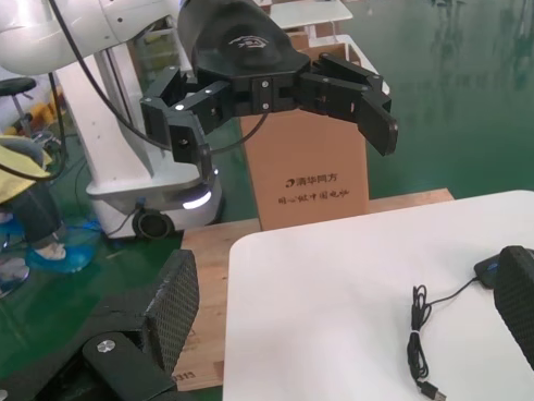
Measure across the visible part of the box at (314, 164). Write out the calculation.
Physical size ≈ 31.8 cm
Edges: (250, 175), (365, 156)
Size in pixels = √((365 - 250)² + (175 - 156)²) = 117 px
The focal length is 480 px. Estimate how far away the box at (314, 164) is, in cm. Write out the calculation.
Distance from the camera = focal length · physical size / size in pixels = 480 · 31.8 / 117 = 130.5 cm
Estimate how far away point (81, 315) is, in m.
1.661
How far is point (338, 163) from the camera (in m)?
1.306
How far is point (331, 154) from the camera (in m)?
1.287
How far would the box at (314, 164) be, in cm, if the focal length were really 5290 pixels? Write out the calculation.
Distance from the camera = focal length · physical size / size in pixels = 5290 · 31.8 / 117 = 1437.8 cm
